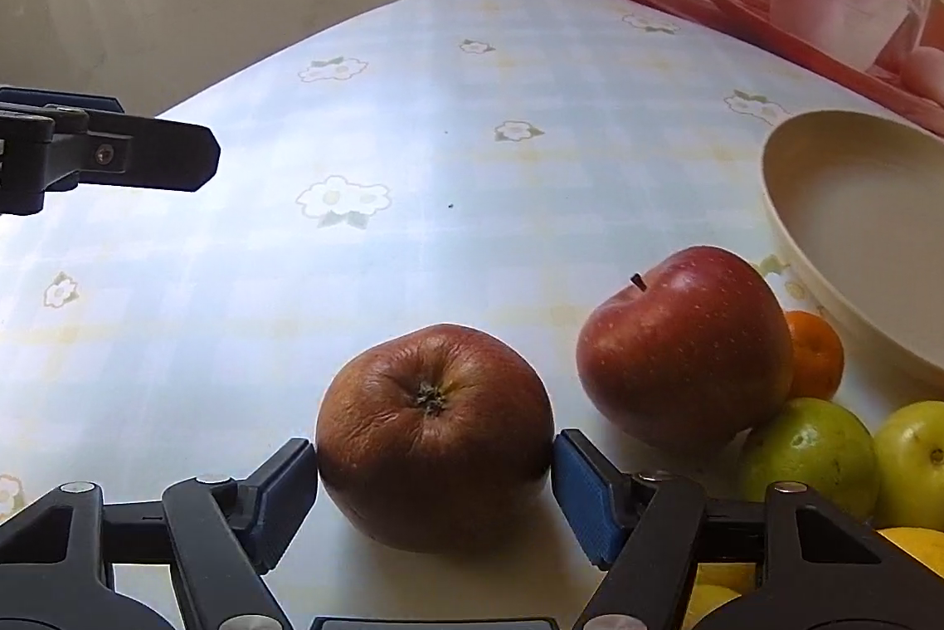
Tap the wrinkled brown apple at <435, 428> on its left side, camera view. Does the wrinkled brown apple at <435, 428> end up closer or farther, relative to the red apple at <687, 345>?
=> closer
Counting the red apple at <687, 345> and the wrinkled brown apple at <435, 428>, how many lie further right in the image than the wrinkled brown apple at <435, 428>: one or none?
=> one
